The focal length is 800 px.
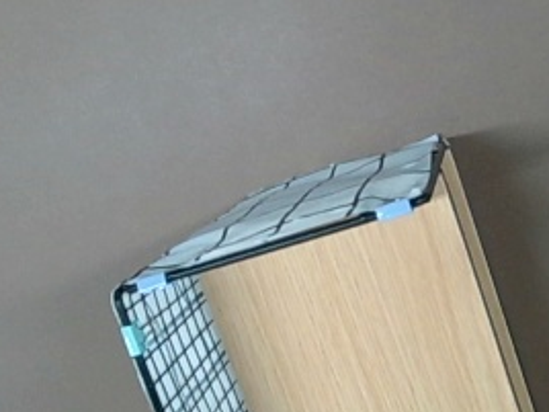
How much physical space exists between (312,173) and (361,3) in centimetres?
12.7

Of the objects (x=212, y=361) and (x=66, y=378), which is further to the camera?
(x=66, y=378)

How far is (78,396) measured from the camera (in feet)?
2.19

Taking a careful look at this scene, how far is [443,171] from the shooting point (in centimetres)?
47.1

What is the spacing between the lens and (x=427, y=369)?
1.532 feet

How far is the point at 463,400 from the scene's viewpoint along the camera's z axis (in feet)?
1.53

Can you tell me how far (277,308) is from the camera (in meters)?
0.49

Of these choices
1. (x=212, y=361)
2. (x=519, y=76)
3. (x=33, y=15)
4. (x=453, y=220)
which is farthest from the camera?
(x=33, y=15)

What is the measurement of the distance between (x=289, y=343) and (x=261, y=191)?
14.2 cm

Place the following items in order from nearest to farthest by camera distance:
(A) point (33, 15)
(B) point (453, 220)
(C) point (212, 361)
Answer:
1. (B) point (453, 220)
2. (C) point (212, 361)
3. (A) point (33, 15)

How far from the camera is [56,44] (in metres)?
0.62

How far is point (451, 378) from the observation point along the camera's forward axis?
464 millimetres

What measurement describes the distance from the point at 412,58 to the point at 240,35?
0.13 meters

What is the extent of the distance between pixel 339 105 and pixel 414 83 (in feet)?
0.19

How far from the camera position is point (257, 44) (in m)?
0.59

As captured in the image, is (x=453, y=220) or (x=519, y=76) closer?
(x=453, y=220)

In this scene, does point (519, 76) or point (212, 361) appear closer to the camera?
point (212, 361)

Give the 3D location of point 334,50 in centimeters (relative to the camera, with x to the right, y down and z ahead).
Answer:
(4.4, -11.3, 57.5)

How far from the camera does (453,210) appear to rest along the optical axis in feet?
1.50

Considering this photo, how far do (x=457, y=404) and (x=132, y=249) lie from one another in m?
0.29

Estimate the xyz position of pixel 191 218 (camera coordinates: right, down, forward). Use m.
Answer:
(-0.063, 0.009, 0.621)

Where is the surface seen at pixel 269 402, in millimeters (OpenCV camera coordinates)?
(-3, 125, 506)

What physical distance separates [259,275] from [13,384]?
0.30 metres
